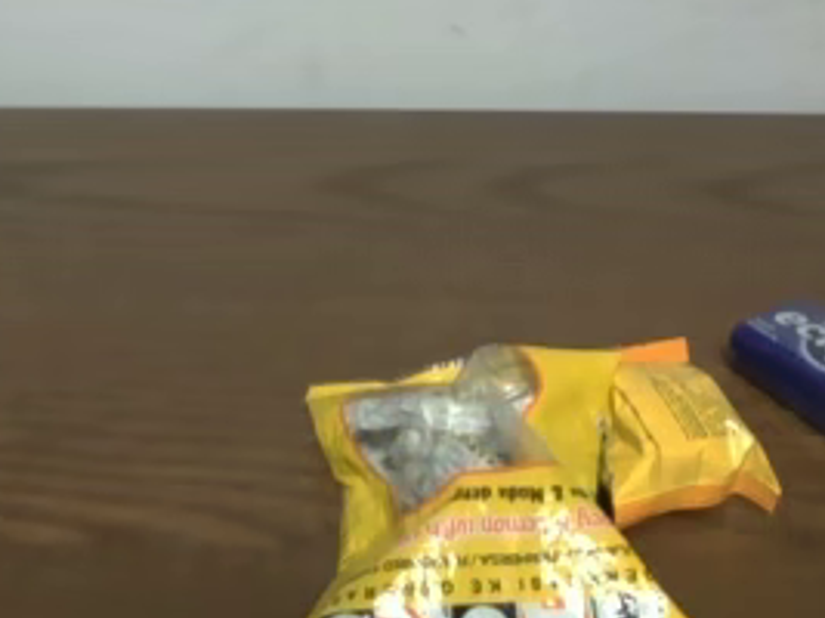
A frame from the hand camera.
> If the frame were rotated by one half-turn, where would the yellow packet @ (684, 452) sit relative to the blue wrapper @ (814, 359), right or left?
right
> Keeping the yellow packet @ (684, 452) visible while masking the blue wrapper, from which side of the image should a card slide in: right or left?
right
